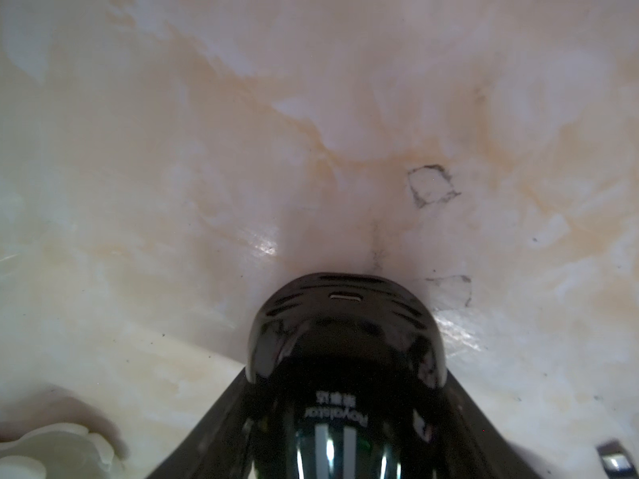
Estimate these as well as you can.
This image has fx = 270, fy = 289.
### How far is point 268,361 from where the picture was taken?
70 mm

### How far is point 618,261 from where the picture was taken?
75 mm

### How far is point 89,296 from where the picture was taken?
104 mm

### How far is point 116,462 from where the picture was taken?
131 mm

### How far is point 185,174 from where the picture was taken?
83 mm

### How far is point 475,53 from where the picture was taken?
63 mm

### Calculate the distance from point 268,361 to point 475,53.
89 mm

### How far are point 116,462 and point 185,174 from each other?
133 mm

